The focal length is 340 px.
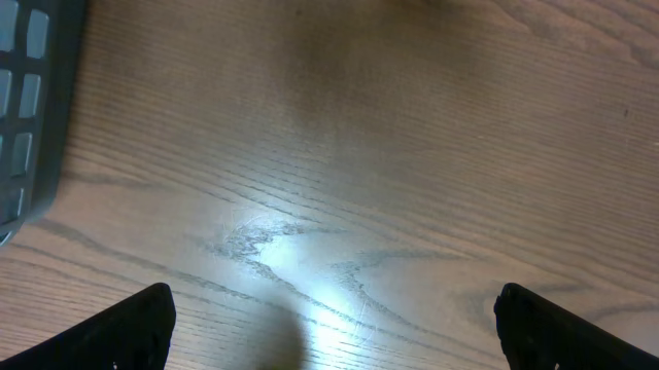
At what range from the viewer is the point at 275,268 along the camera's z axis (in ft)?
0.880

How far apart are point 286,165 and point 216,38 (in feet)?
0.342

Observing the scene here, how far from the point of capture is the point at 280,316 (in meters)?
0.275

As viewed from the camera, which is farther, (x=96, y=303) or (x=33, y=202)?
(x=96, y=303)

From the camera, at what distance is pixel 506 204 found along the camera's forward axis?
268mm

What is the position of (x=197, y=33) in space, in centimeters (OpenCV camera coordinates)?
(-9.6, -10.9, 23.8)

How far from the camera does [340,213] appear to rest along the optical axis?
0.263m

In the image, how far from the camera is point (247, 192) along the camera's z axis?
25.7 centimetres

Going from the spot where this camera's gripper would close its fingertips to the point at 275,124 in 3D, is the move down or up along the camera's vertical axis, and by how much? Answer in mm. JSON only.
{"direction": "up", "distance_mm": 79}

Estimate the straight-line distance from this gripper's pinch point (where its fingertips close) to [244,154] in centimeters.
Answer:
17.9

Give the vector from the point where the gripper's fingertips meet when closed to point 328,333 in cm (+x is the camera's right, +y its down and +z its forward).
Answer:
(-0.1, 9.1, 18.5)

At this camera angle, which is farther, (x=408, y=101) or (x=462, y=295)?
(x=462, y=295)

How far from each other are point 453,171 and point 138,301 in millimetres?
234

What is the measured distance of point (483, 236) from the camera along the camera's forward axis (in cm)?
27.2

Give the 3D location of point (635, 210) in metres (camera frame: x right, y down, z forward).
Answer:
(0.251, 0.020, 0.273)

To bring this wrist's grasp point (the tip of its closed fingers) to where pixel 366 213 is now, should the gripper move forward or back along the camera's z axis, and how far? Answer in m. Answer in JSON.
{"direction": "forward", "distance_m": 0.169}

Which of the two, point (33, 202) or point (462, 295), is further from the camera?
point (462, 295)

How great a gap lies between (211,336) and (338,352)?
107mm

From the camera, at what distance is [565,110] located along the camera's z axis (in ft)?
0.844

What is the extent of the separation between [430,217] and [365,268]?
0.067 meters

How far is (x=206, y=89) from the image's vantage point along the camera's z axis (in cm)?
24.4

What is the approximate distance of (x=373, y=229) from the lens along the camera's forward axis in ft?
0.875

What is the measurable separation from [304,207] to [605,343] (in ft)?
0.698

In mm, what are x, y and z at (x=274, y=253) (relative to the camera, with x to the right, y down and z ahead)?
(-45, 54, 266)

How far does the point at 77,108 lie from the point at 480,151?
30.4 centimetres
